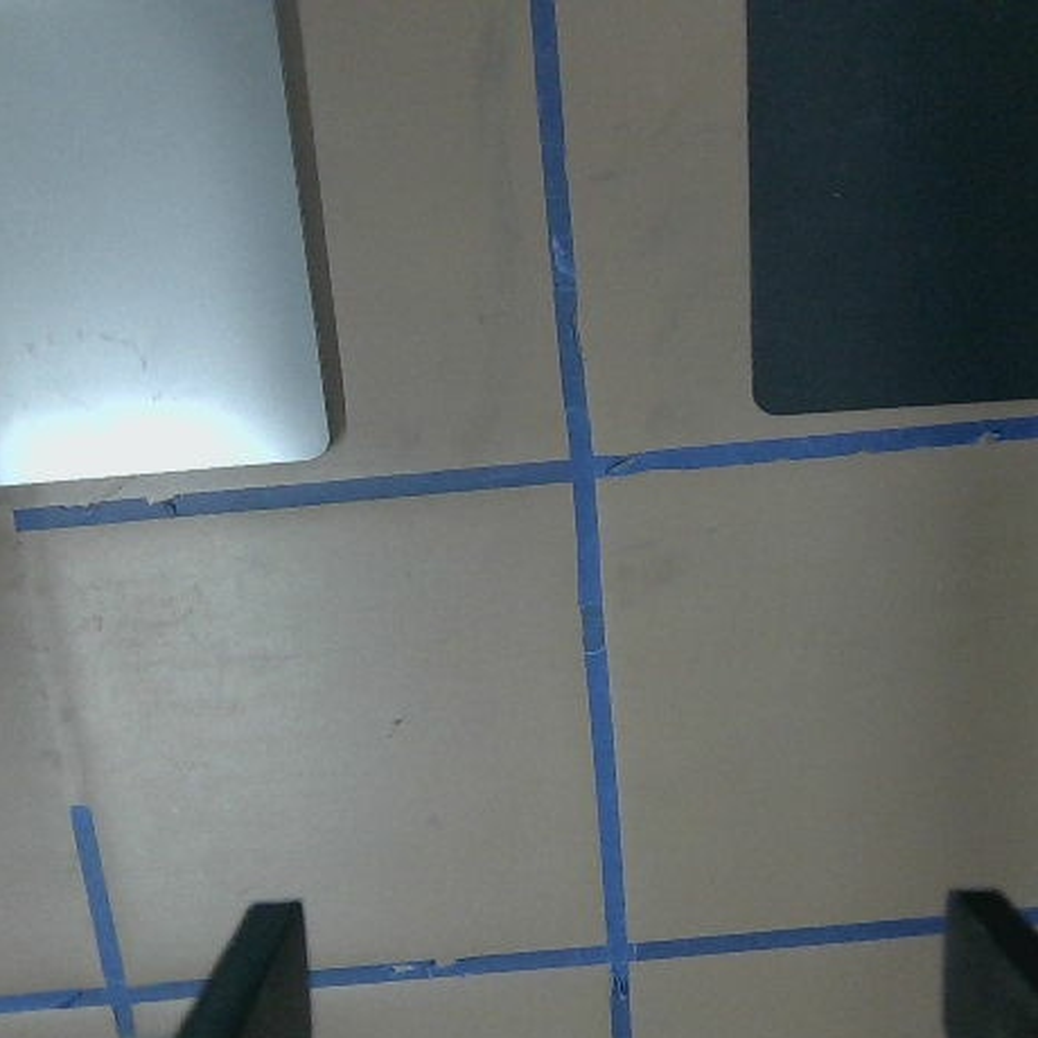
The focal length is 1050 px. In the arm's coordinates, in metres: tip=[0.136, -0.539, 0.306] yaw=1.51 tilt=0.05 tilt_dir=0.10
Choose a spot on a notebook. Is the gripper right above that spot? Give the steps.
Notebook: pixel (39, 224)
Going straight down, the gripper lands at: (564, 560)
Error right in the picture ≈ -0.210 m
Error up in the picture ≈ 0.148 m
Picture right, in the arm's axes = (cos(yaw), sin(yaw)) = (cos(1.51), sin(1.51)) = (0.061, 0.998)
Picture up, in the arm's axes = (-sin(yaw), cos(yaw)) = (-0.998, 0.061)
Move = error right · picture right + error up · picture up = -0.210 · (0.061, 0.998) + 0.148 · (-0.998, 0.061) = (-0.161, -0.201) m
Target = tip + move = (0.136, -0.539) + (-0.161, -0.201) = (-0.025, -0.740) m
Length of the move = √((-0.161)² + (-0.201)²) = 0.258 m
Lined up (within 0.02 m)? 0.258 ≥ 0.02, so no
